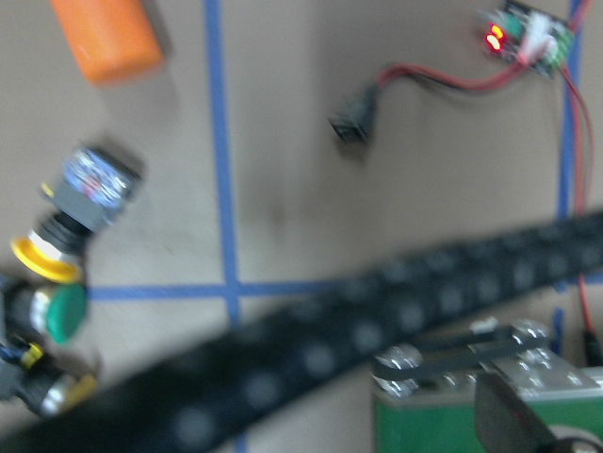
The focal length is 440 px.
what's the in-plane offset to the orange cylinder at (124,47) from the tool tip's line
left: 12.3 cm; up: 15.5 cm
How much space is there between your fingertips and the green button at (66,315)?
around 21.1 cm
